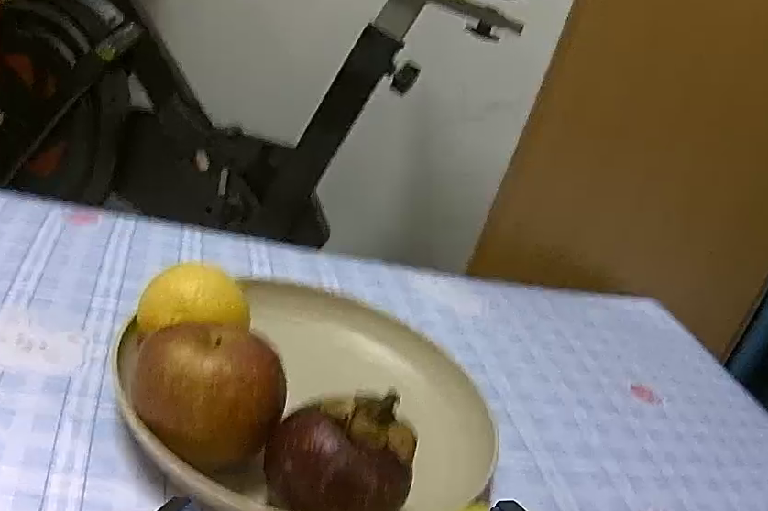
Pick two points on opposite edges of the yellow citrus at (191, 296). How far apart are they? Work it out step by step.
Physical span ≈ 5.0 cm
Endpoints: (138, 300), (242, 293)
Span in pixels = √((242 - 138)² + (300 - 293)²) = 104 px
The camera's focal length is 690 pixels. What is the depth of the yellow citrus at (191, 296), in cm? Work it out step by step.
Distance from the camera = focal length × physical span / span in pixels = 690 × 5.0 / 104 = 33.2 cm
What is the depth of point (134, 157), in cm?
115.0
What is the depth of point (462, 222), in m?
1.339
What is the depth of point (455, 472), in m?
0.324
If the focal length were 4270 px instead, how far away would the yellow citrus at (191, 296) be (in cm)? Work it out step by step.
Distance from the camera = focal length × physical span / span in pixels = 4270 × 5.0 / 104 = 205.3 cm
